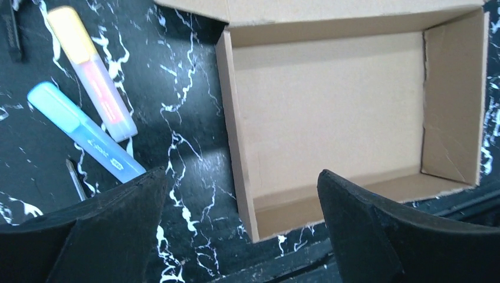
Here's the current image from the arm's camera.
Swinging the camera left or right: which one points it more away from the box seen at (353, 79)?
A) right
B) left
B) left
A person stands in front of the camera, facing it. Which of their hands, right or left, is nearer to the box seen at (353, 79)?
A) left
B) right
A) left
